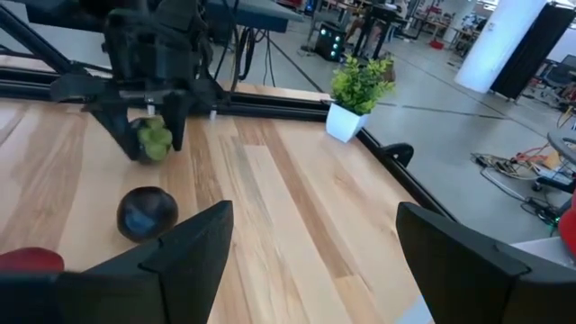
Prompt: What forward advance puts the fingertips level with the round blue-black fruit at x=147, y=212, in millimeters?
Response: Approx. 148 millimeters.

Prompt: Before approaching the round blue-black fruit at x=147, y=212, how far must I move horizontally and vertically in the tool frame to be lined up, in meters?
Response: It's 0.147 meters to the left and 0.084 meters down in the gripper's frame.

